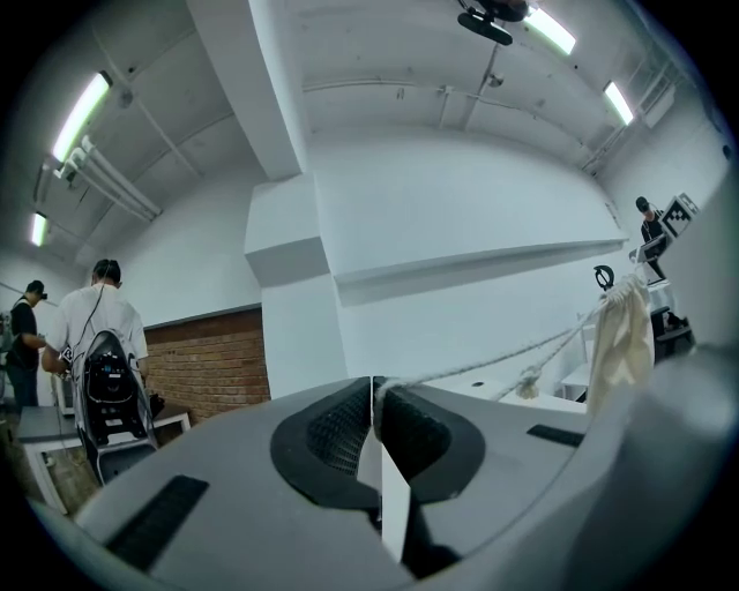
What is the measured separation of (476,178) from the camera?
120.6 cm

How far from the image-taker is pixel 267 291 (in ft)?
2.918

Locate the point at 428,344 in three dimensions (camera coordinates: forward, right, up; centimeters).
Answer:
(100.4, 37.4, -32.5)

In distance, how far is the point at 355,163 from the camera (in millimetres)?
1218

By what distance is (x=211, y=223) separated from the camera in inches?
43.33

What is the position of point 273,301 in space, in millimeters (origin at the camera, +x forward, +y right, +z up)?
(873, -509, -57)

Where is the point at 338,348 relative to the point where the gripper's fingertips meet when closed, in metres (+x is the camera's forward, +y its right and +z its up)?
(0.695, -0.145, -0.218)

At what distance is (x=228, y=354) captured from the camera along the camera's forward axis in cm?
96.8

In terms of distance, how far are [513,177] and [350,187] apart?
5.402 ft

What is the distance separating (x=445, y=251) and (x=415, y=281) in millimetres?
269

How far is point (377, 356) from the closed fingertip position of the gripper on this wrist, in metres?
0.937

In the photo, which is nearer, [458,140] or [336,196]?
[336,196]

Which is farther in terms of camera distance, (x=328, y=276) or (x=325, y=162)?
(x=325, y=162)

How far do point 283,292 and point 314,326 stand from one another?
0.258 m

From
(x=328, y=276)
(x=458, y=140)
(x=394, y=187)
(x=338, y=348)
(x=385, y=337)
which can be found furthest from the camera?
(x=458, y=140)

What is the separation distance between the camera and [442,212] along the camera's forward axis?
3.559 ft

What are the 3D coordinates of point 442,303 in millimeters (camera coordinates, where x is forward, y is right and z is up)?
(1076, 488, -75)

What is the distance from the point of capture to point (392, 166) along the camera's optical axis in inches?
47.52

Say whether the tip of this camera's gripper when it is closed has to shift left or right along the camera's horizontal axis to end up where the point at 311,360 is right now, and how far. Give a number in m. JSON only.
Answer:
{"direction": "left", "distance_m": 0.280}

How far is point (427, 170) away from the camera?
1.205 m

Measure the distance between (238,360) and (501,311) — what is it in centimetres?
184.4

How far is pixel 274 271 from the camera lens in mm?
861

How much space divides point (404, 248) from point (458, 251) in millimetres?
354

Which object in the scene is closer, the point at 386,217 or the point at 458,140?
the point at 386,217

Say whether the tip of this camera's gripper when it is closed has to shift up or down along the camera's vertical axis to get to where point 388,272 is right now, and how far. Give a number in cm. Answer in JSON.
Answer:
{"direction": "up", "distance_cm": 16.8}

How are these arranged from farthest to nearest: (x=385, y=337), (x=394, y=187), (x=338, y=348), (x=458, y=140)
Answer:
(x=458, y=140) → (x=394, y=187) → (x=385, y=337) → (x=338, y=348)

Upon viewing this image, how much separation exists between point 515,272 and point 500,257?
0.176 metres
